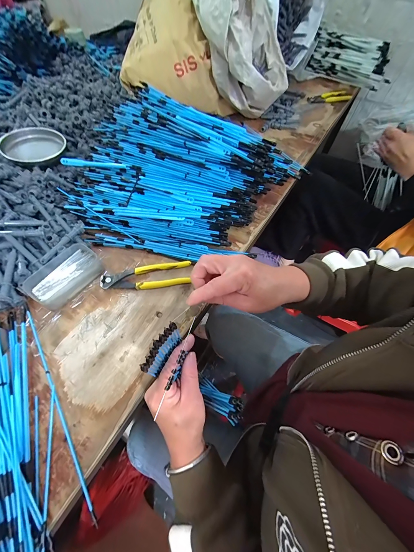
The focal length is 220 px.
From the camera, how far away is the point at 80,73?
0.725m

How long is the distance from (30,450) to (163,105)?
2.090 ft

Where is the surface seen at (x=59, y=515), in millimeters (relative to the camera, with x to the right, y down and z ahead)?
(-172, 278, 254)

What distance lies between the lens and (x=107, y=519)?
47.4cm

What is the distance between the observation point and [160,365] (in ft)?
0.896

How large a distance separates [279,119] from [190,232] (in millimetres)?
583

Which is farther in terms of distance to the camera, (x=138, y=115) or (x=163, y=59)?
(x=163, y=59)

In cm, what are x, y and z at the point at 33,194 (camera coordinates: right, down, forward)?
(-35.5, -16.6, 44.7)

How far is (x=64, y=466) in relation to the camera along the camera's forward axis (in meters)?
0.275

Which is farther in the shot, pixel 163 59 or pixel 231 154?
pixel 163 59

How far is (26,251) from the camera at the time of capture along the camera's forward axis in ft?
1.270

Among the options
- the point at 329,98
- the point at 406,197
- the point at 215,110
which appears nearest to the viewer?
the point at 406,197

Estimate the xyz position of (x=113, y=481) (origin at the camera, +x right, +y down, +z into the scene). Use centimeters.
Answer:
(-20.7, 45.6, 48.4)

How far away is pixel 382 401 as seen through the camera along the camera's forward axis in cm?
17.5

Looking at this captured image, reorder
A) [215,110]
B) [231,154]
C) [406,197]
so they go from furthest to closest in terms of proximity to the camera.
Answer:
[215,110] → [406,197] → [231,154]

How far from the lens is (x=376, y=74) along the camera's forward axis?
2.713ft

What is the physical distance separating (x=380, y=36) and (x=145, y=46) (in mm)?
924

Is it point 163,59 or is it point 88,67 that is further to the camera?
point 88,67

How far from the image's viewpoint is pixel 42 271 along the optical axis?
0.392 m

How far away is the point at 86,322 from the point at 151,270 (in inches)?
5.54

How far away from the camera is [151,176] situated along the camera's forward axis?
468mm

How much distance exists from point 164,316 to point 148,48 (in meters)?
0.730

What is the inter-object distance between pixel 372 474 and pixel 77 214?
0.569 meters
